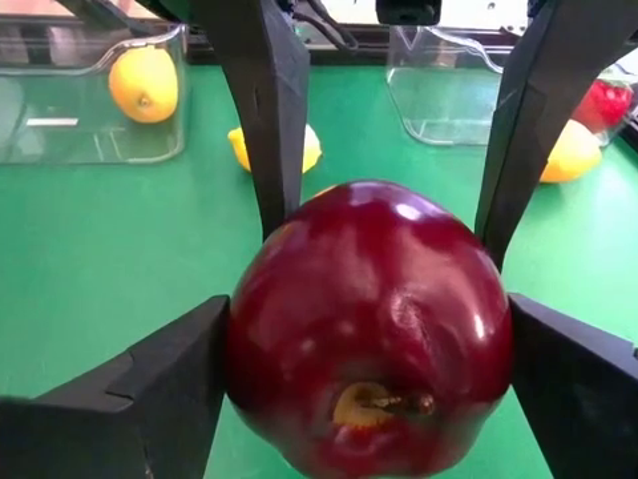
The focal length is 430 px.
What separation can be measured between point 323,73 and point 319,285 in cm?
44.6

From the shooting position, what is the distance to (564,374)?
7.7 cm

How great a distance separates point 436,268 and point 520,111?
0.175 feet

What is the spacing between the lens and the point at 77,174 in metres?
0.341

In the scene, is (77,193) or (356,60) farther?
(356,60)

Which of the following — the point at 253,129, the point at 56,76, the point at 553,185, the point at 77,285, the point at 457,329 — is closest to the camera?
the point at 457,329

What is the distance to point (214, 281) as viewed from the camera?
0.287m

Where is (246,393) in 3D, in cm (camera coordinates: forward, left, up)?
(9.0, 1.5, -3.2)

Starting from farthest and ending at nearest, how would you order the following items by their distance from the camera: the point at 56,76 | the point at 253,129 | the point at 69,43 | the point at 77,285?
the point at 69,43
the point at 56,76
the point at 77,285
the point at 253,129

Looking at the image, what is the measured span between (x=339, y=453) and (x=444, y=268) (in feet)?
0.140

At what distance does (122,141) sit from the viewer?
0.363 meters

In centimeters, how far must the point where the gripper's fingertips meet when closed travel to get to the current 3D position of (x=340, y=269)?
3.0

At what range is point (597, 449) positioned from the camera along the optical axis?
0.069 m

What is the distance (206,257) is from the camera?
299 mm

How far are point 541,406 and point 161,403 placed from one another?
0.072 meters

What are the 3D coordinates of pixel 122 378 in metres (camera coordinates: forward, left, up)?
(0.064, 0.029, -0.021)

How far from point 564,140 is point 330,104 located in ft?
0.729

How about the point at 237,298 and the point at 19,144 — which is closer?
the point at 237,298

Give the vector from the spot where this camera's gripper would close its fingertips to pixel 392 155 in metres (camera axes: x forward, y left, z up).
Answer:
(0.286, -0.054, 0.096)

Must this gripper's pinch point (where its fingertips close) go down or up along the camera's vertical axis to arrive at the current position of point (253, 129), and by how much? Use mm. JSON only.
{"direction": "up", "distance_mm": 50}

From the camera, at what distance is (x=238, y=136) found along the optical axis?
0.334 m

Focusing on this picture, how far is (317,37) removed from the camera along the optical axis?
19.36 inches

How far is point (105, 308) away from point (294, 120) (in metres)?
0.198

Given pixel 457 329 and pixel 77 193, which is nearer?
pixel 457 329

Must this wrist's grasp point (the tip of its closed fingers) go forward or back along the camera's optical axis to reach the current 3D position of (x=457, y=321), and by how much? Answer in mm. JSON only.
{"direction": "back", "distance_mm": 27}

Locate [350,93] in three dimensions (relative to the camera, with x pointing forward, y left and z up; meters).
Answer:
(0.461, -0.034, 0.157)

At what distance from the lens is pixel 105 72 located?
0.324m
